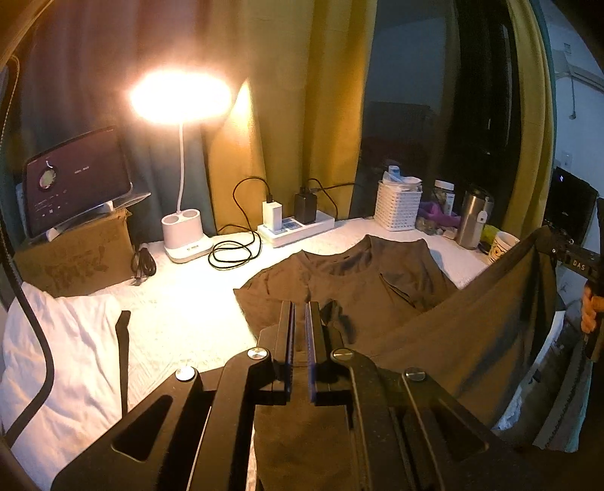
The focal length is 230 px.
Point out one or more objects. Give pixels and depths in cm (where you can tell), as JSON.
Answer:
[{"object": "tablet", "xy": [76, 181]}, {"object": "lit desk lamp", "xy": [181, 151], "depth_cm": 37.6}, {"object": "dark olive-brown T-shirt", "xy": [362, 276], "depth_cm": 42.3}, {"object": "power strip", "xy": [296, 227], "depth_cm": 53.3}]

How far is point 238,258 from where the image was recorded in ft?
1.51

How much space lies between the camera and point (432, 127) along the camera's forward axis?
698 millimetres

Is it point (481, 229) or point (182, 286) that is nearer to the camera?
point (182, 286)

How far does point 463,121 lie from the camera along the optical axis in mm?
816

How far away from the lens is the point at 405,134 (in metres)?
0.63

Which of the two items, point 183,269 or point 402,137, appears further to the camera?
point 402,137

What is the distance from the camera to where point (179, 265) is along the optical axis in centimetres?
42.0

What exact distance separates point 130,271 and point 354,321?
413 millimetres

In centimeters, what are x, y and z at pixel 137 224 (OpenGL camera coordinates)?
(-36.9, 6.0, -42.9)

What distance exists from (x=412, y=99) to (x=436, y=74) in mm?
324

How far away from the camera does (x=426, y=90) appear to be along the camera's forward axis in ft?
2.00

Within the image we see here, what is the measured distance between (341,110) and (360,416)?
20.79 inches

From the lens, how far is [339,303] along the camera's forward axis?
1.191 feet

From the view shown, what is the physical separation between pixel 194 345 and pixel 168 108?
0.37 m

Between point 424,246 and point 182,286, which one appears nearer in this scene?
point 182,286

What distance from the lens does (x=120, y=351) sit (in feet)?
0.76

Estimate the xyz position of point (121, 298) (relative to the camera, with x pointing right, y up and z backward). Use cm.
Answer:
(-31.8, -8.5, -31.6)
